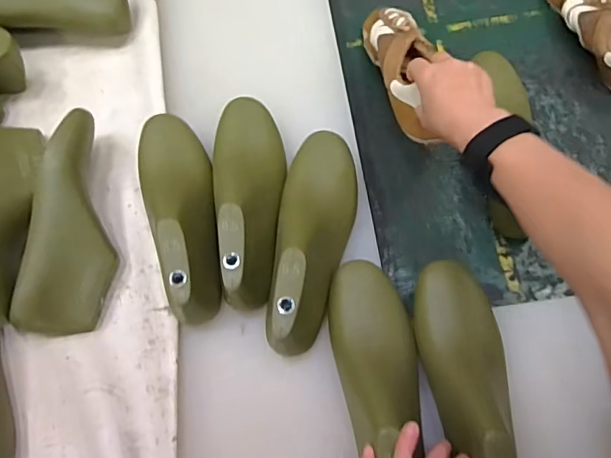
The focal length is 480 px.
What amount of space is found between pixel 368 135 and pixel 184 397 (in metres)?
0.401

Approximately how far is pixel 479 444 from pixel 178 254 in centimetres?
32.0

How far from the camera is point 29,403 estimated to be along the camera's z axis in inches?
20.36

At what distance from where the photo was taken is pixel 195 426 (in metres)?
0.492

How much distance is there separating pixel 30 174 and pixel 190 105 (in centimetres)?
20.8

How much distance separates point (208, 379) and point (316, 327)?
0.418 ft

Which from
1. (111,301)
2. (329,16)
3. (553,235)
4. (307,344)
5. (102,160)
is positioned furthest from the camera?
(329,16)

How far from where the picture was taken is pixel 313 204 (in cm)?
52.7

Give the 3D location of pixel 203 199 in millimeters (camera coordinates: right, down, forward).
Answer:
(-112, -33, 534)

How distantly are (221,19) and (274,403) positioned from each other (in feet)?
1.680

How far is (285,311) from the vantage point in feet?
1.463

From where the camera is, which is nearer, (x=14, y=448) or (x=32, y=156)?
(x=14, y=448)

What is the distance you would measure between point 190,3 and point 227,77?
0.139 m

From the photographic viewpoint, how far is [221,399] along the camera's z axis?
50.5 centimetres

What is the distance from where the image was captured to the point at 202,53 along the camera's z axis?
653 mm

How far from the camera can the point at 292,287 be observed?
0.453 metres

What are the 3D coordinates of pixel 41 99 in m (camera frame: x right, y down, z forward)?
(-0.354, -0.173, 0.655)

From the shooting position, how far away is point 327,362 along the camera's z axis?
20.62 inches

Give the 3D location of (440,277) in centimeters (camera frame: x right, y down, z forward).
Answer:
(14.1, 5.1, 50.3)

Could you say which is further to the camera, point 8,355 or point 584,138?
point 584,138

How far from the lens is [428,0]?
2.395 feet

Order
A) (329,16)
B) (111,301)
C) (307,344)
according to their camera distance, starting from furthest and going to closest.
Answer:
1. (329,16)
2. (111,301)
3. (307,344)

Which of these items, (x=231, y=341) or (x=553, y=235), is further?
(x=231, y=341)
